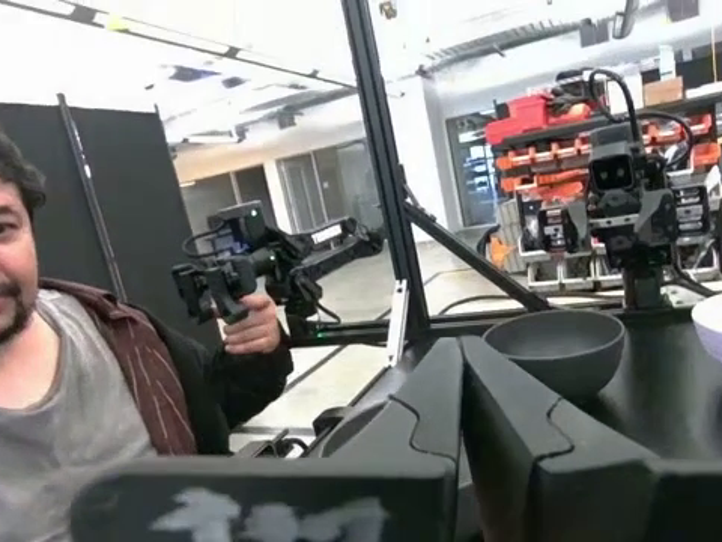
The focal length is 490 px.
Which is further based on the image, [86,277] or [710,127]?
[86,277]

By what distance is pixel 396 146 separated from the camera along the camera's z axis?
82.5cm

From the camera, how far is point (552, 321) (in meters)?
0.585

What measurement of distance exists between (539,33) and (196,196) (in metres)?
3.558

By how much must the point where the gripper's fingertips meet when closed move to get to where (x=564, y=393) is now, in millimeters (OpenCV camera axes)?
(179, 102, 351)

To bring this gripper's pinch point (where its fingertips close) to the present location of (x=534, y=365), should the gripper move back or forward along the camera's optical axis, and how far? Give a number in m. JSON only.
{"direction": "forward", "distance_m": 0.352}

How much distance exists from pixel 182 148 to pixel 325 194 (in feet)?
4.756

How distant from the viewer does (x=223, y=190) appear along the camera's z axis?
500.4 cm

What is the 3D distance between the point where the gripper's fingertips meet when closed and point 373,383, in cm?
61.9

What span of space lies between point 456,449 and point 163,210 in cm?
338.8

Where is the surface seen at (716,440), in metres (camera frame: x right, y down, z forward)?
(0.305, 0.145, 0.381)

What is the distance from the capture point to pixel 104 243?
284.0cm

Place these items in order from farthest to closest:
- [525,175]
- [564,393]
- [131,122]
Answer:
[131,122], [525,175], [564,393]

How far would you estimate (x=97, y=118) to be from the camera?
9.619 ft

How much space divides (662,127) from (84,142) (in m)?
3.064

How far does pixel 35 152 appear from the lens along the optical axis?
8.626ft

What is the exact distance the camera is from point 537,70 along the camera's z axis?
433.1cm

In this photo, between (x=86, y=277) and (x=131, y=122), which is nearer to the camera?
(x=86, y=277)

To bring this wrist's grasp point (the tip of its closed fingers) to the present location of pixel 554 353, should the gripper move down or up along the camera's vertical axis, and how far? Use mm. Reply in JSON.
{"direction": "down", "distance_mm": 80}

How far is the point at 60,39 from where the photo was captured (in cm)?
359.3

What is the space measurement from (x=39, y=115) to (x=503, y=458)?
321.4 centimetres

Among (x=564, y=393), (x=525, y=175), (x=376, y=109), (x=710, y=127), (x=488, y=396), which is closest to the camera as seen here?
(x=488, y=396)

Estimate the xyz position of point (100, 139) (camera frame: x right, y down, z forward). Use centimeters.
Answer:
(-147.7, -75.1, 292.7)

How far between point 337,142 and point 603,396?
4540 mm

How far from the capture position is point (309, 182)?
16.263ft

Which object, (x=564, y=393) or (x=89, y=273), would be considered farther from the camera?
(x=89, y=273)

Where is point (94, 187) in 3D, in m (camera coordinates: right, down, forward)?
(-1.469, -0.463, 2.849)
